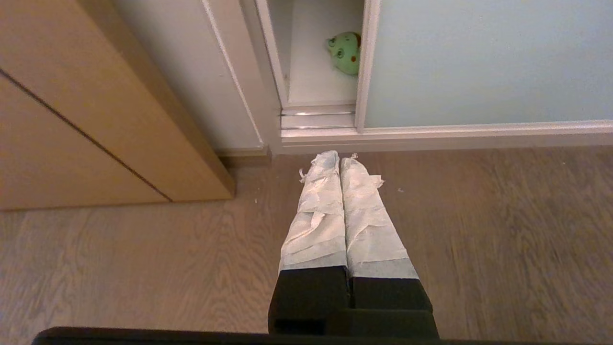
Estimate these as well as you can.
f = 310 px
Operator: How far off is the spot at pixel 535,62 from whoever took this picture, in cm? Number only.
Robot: 58.5
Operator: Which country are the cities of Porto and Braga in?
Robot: Portugal
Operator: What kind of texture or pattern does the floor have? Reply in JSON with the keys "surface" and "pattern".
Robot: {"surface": "floor", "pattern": "wood grain"}
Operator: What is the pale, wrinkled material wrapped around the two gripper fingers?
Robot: It looks like strips of white tape.
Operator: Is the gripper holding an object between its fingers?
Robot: No, the gripper's fingers are closed together with nothing held between them.
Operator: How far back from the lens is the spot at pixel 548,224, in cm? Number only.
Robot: 72.0
